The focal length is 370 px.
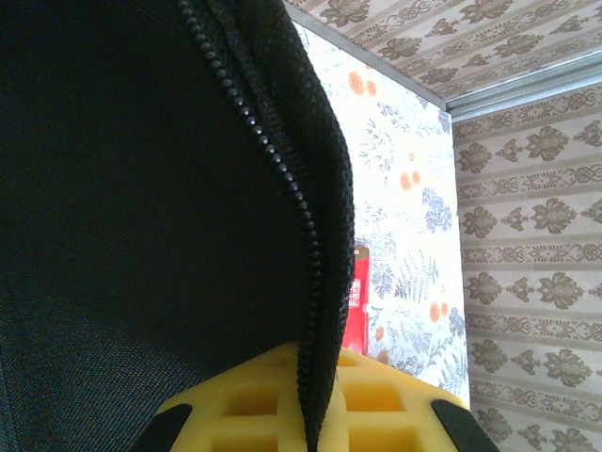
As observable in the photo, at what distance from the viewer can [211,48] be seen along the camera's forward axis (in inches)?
2.54

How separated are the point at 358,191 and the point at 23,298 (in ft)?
1.430

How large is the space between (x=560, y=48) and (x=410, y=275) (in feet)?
1.506

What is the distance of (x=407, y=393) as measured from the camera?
2.60 inches

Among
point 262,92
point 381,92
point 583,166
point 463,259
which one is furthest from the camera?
point 463,259

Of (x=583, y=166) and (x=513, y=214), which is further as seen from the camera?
(x=513, y=214)

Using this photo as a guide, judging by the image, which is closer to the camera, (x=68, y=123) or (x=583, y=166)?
(x=68, y=123)

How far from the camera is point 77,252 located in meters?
0.122

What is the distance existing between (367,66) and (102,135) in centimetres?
52.1

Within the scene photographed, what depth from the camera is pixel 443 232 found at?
0.702m

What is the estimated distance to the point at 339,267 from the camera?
0.061 metres

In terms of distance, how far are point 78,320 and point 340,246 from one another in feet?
0.355

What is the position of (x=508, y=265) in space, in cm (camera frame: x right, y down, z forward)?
(41.6, 7.8, 74.2)

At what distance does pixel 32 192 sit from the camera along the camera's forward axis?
0.381 feet

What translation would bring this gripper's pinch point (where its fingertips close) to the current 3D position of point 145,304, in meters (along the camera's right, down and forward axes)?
(-0.055, -0.008, 0.029)

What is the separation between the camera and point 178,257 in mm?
115

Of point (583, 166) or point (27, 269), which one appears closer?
point (27, 269)

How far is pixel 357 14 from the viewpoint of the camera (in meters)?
0.502

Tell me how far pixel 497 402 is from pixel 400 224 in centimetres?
46.5

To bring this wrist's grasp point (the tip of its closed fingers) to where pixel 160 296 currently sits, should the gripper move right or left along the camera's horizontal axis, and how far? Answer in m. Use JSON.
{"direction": "left", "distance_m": 0.049}

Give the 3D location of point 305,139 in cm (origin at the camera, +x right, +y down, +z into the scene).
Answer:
(0.0, -1.5, 6.4)

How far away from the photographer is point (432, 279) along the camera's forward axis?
65.2cm

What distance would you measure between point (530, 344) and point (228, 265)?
0.790 metres

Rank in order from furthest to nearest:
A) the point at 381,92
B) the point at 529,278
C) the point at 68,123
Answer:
the point at 529,278
the point at 381,92
the point at 68,123

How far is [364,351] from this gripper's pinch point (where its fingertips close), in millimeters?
422

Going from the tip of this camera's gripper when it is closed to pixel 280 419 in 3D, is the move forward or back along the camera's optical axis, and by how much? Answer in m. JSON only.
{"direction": "back", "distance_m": 0.034}

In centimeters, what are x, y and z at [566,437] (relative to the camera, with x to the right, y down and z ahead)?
(47.9, 38.4, 66.2)
